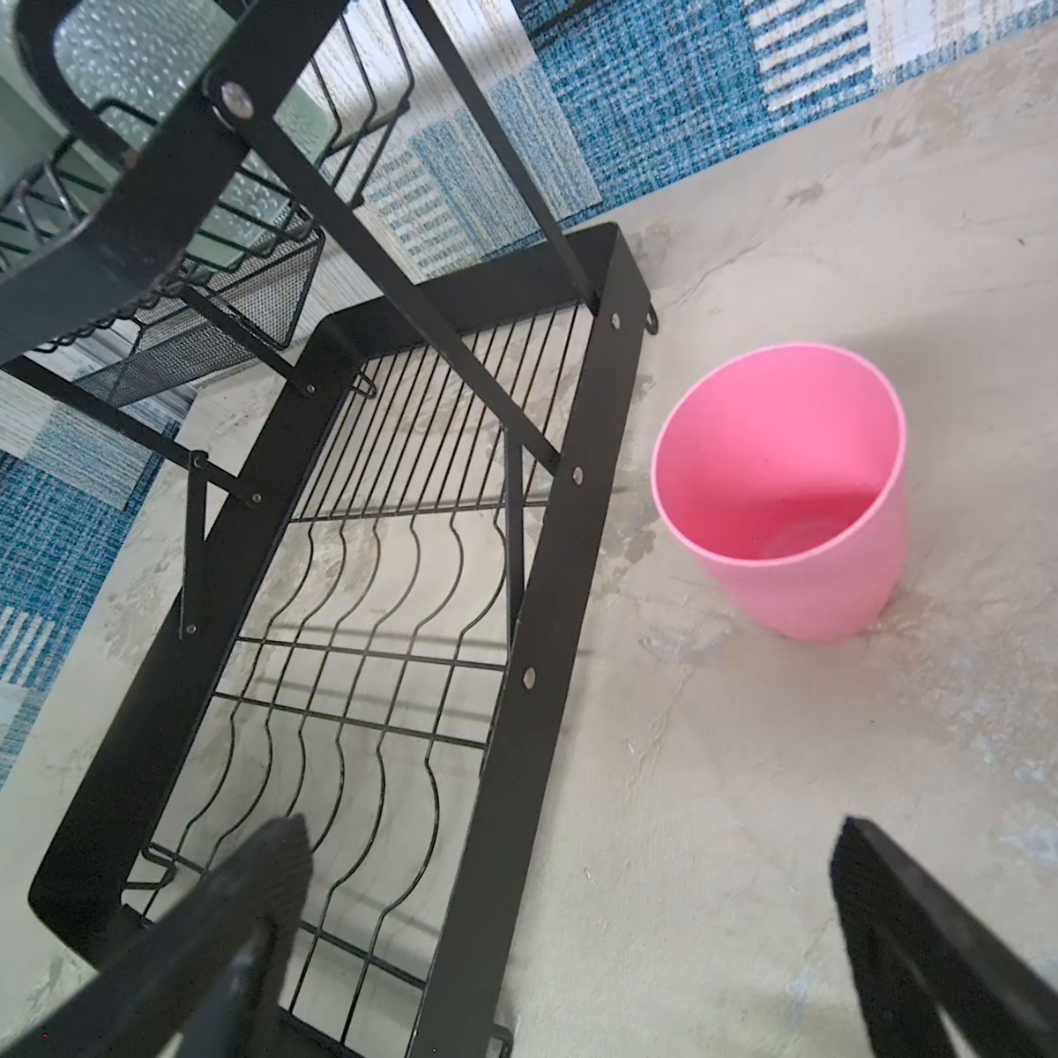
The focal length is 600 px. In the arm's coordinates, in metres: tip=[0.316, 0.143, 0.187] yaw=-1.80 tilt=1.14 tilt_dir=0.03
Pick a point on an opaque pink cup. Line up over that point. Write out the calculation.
Opaque pink cup: at (775, 479)
Spot straight below the gripper: (794, 917)
Offset right in the picture ≈ 0.033 m, after correcting for the viewing angle (in raw pixels, the point is left of the landing spot)
Offset up in the picture ≈ 0.152 m
Picture right, in the arm's axes = (cos(yaw), sin(yaw)) = (cos(-1.80), sin(-1.80)) = (-0.227, -0.974)
Picture up, in the arm's axes = (-sin(yaw), cos(yaw)) = (0.974, -0.227)
Move = offset right * picture right + offset up * picture up = 0.033 * (-0.227, -0.974) + 0.152 * (0.974, -0.227) = (0.141, -0.067) m
Goal = tip + move = (0.316, 0.143) + (0.141, -0.067) = (0.457, 0.076) m
Distance to move = sqrt(0.141^2 + (-0.067)^2) = 0.156 m
Already lined up (within 0.02 m)? 0.156 >= 0.02, so no
